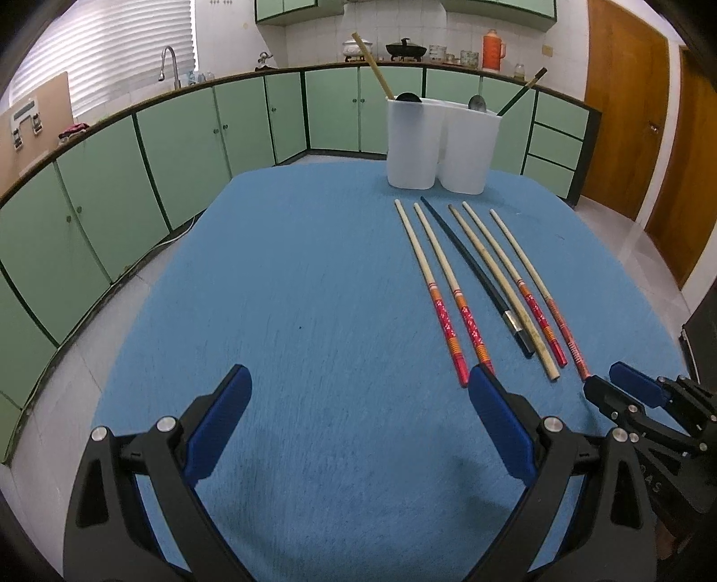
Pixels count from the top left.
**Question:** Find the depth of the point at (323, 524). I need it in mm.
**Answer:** about 101 mm

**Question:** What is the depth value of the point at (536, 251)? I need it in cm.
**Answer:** about 25.7 cm

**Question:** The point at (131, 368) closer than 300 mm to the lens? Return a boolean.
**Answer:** true

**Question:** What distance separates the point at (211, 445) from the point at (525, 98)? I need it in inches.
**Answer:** about 77.0 in

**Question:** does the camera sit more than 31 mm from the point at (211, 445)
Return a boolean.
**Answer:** true

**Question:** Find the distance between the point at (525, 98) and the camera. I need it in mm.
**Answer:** about 1137 mm

